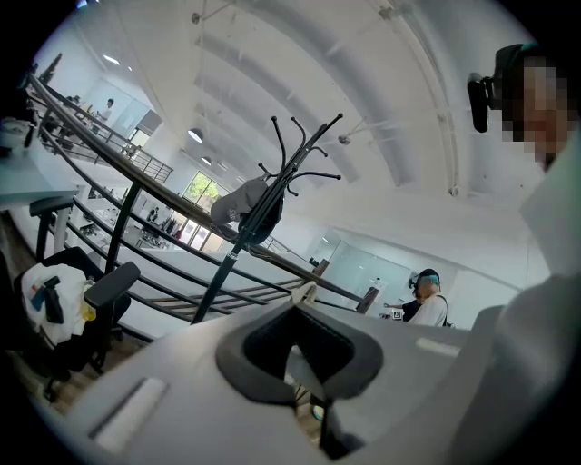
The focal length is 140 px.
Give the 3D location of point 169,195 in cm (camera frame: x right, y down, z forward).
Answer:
(-65.2, -20.1, 57.1)

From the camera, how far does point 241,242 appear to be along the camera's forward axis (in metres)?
0.534

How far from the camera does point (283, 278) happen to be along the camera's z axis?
310.7 centimetres

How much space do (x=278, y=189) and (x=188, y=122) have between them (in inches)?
234.15

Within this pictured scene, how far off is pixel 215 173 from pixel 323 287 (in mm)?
6641

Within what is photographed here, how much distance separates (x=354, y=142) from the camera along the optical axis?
2397 mm

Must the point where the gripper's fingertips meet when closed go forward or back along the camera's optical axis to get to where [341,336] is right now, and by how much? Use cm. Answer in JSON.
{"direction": "back", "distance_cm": 5.3}

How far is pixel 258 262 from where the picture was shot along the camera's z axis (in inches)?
105.55

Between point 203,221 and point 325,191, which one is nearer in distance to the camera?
point 203,221

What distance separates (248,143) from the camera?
12.976ft

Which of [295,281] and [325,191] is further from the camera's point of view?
[325,191]

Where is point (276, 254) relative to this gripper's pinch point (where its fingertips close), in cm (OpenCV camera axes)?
(-12.3, 10.2, 87.6)

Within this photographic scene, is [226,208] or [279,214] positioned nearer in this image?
[226,208]

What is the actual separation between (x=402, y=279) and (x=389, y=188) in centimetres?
269.1

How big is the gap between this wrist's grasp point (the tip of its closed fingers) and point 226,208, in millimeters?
494

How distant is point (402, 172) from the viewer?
2.252 metres

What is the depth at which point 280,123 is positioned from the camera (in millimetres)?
2951

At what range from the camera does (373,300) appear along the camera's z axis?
2141mm

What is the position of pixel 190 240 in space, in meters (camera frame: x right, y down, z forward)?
(-4.720, 0.313, 5.495)

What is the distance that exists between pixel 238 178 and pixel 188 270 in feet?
15.730

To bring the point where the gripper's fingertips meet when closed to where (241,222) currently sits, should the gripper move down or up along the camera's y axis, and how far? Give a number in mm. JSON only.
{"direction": "up", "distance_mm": 96}

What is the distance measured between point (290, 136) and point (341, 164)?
1594 mm

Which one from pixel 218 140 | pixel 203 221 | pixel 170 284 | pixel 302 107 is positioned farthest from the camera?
pixel 218 140

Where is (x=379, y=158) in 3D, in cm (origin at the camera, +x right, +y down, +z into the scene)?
(179.3, -155.2, 234.6)

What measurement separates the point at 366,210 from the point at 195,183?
21.733 ft

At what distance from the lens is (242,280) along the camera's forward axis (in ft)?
8.470

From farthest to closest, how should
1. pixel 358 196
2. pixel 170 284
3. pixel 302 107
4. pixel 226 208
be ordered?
pixel 358 196, pixel 302 107, pixel 170 284, pixel 226 208
